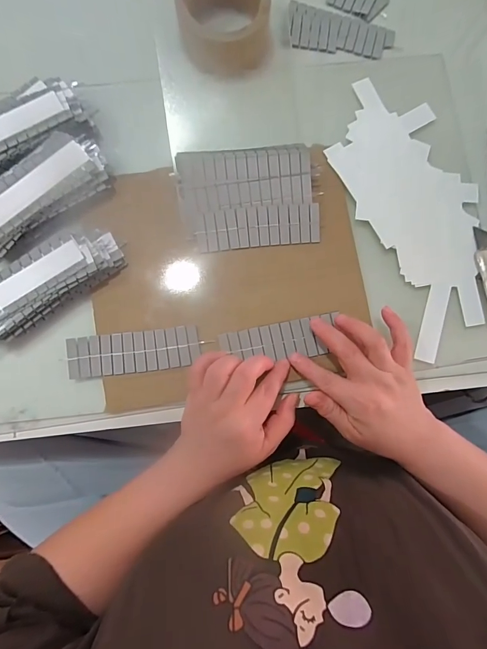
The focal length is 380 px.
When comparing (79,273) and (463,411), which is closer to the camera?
(79,273)

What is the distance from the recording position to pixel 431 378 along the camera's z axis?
38.5cm

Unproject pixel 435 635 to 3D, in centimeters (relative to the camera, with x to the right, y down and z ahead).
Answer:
(10.7, 17.2, 19.9)

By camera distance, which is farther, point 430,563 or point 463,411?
point 463,411

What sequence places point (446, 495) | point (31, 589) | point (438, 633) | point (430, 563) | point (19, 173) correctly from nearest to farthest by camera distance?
point (438, 633) < point (430, 563) < point (31, 589) < point (446, 495) < point (19, 173)

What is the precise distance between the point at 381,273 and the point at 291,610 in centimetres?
30.6

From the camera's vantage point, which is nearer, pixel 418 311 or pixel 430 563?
pixel 430 563

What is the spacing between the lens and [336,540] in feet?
0.855

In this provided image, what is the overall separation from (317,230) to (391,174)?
0.340 feet

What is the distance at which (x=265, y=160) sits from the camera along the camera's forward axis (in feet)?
1.225

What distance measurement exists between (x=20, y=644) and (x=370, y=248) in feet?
1.426

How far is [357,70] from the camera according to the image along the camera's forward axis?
426 millimetres

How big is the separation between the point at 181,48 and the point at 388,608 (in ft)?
1.649

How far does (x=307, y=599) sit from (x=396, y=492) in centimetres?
12.4

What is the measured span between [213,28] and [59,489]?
549mm

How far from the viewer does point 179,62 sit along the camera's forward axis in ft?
1.275

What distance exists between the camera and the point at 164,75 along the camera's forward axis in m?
0.380

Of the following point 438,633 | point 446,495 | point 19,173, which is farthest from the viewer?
point 19,173

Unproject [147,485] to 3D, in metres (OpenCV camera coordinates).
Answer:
(-0.085, 0.143, 0.330)

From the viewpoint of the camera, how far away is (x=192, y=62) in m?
0.394

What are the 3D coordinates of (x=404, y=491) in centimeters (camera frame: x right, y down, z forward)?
(13.7, 14.2, 31.1)

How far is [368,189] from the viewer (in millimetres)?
399

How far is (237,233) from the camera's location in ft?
1.264
